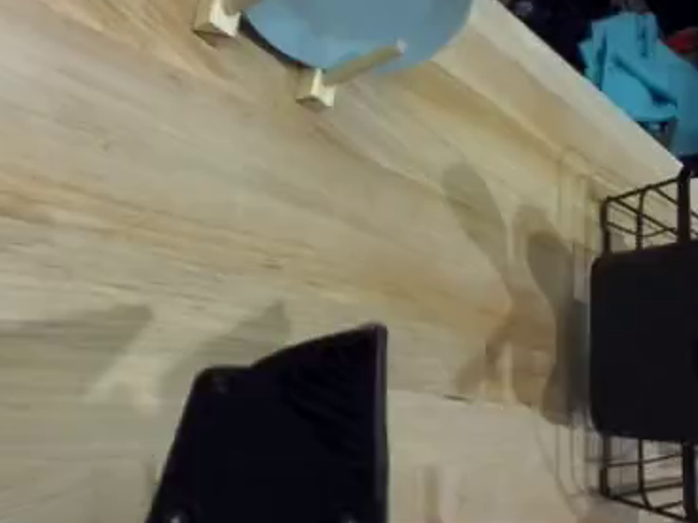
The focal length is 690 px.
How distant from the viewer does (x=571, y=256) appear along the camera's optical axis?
60.1 centimetres

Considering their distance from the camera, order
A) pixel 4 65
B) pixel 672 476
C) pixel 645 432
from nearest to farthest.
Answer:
pixel 4 65 < pixel 645 432 < pixel 672 476

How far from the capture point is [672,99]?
2.21 metres

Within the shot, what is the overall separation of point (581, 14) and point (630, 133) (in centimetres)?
176.7

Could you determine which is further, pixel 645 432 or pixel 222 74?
pixel 645 432

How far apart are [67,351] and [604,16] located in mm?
2354

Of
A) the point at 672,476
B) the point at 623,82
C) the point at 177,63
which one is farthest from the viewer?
the point at 623,82

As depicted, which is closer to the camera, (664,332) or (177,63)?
(177,63)

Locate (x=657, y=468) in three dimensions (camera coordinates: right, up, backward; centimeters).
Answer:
(31.7, -21.3, -68.5)

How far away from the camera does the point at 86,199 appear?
0.30 metres

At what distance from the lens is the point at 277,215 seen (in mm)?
373

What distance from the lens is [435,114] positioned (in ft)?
1.58

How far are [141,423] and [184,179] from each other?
11.5 cm

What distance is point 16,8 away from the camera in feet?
0.95

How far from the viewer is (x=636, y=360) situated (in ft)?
1.64

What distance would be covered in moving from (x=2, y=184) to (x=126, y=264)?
0.06 meters

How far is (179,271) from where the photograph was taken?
328 millimetres

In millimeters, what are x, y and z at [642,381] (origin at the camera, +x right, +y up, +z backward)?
(217, -89, -496)

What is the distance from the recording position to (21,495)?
27.0 cm

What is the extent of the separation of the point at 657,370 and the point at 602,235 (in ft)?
0.63

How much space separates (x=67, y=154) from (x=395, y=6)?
16.6cm

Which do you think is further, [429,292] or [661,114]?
[661,114]

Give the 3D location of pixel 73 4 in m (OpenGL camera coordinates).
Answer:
(-0.117, 0.110, -0.307)
